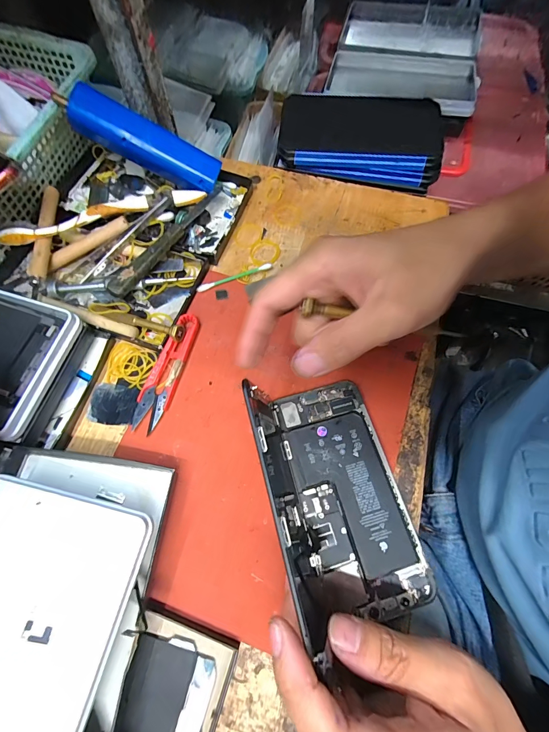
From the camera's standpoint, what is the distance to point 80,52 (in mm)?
310

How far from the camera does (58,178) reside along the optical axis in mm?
320

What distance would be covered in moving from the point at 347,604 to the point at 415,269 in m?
0.209

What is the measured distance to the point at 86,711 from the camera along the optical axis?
0.568ft

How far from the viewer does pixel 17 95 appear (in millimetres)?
307

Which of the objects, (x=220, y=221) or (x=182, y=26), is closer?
(x=220, y=221)

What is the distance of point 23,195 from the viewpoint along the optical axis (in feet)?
0.951

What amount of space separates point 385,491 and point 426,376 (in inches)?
4.11

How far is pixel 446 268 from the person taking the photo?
17.2cm

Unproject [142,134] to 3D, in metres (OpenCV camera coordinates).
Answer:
(-0.117, -0.206, 0.291)

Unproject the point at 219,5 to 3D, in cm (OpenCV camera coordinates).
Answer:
(-11.1, -72.7, 66.1)

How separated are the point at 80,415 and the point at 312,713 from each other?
0.239 metres

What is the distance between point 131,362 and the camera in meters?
0.276

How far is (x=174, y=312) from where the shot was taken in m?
0.296

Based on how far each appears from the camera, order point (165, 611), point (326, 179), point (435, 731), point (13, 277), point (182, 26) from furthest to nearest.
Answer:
point (182, 26) → point (326, 179) → point (13, 277) → point (165, 611) → point (435, 731)

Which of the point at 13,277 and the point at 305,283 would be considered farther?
the point at 13,277

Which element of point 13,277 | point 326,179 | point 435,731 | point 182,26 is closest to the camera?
point 435,731

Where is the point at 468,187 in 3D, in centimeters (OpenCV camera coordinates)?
(23.7, -21.9, 40.0)

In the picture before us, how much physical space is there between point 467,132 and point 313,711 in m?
0.560

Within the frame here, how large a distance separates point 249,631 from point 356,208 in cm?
37.3

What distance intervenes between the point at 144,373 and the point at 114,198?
19.8cm

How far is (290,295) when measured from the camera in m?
0.190
